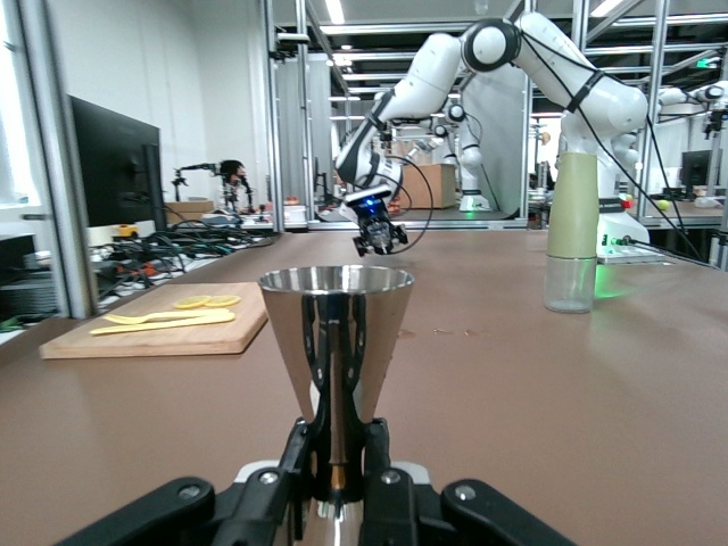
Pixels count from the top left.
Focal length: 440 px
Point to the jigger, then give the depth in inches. 337,341, 4.6 inches
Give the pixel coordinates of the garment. I can't see the garment here.
